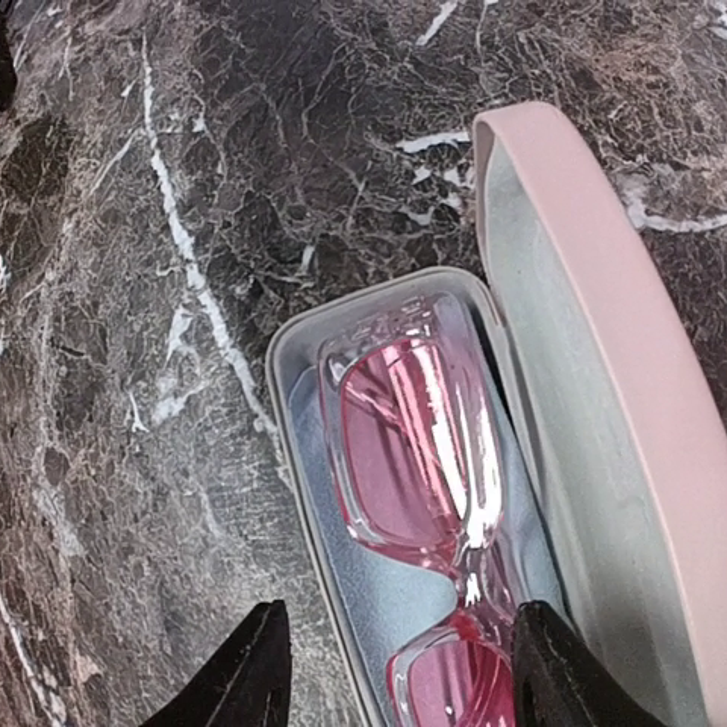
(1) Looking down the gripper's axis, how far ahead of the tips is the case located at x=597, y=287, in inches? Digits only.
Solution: 0.2
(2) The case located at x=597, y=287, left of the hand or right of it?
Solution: right
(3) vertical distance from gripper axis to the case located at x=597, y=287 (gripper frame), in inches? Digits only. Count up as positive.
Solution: 2.6
